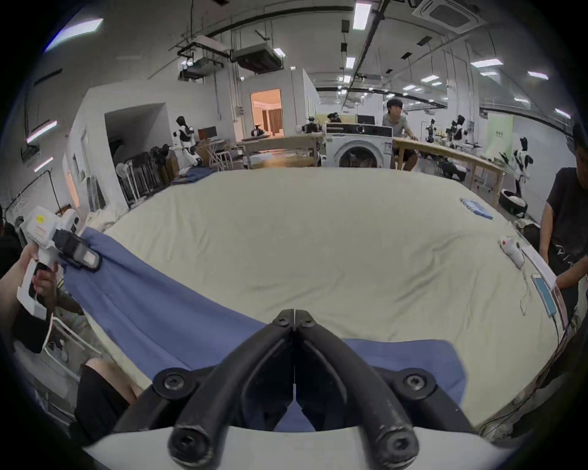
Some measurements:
### From the camera's point of view, which is nearer: the spot at pixel [289, 93] or the spot at pixel [254, 234]?
The spot at pixel [254, 234] is closer.

### In terms of depth, which comes first from the camera: the spot at pixel [288, 94] or the spot at pixel [184, 135]?
The spot at pixel [184, 135] is nearer the lens.

### I want to know how far the spot at pixel [180, 144] is from the camera. Give it in cm.
About 288 cm from the camera.

### How far back from the lens is the spot at pixel [316, 124]? Give it in cm.
Maybe 244 cm.

### Measure the spot at pixel [288, 94] to the spot at pixel [157, 248], straight line. Give it in cm.
Approximately 655 cm.

### Any idea how far the spot at pixel [316, 124] is from the spot at pixel [180, 144]? Give it in cm.
I get 283 cm.

